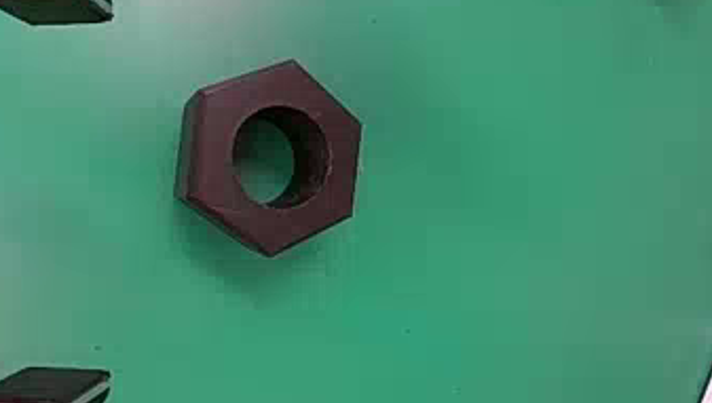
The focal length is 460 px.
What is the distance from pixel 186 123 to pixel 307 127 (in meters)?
0.06

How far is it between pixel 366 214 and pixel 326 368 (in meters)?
0.10

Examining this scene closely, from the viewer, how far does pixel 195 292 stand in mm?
250

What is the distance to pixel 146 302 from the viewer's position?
23.8cm

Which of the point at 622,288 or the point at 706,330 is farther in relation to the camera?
the point at 706,330

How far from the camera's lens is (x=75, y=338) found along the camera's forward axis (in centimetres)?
22.2

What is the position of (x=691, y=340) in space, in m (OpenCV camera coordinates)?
(0.353, 0.147, 0.493)

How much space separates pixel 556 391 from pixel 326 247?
0.26 meters

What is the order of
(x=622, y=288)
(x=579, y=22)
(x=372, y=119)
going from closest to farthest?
(x=372, y=119)
(x=579, y=22)
(x=622, y=288)

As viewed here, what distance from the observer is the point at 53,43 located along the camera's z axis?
21.7 cm

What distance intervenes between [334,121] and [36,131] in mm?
146

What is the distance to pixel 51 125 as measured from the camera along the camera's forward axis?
0.22 m

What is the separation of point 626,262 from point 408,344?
0.25m

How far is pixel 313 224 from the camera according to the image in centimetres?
23.3

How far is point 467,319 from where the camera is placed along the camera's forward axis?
0.35 meters

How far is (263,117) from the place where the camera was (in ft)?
0.86

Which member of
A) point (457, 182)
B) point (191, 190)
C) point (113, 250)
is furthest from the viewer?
point (457, 182)

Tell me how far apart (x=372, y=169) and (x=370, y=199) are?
0.02m

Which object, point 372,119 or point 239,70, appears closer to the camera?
point 239,70

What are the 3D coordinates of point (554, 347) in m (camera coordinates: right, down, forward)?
(0.168, 0.124, 0.394)

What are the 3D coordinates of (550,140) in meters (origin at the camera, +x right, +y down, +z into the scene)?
(0.162, -0.051, 0.387)

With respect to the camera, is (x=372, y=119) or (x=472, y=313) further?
(x=472, y=313)

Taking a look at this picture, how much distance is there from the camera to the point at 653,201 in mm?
458
